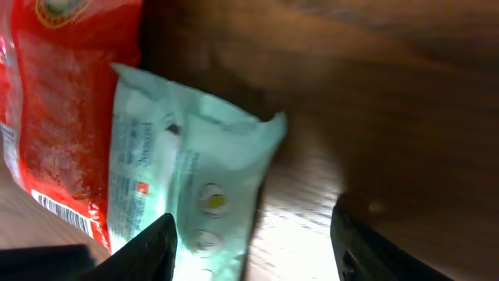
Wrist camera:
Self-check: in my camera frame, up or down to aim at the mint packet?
up
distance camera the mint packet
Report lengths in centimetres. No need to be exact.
10
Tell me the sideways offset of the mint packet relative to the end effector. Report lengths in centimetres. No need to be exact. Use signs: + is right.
-2
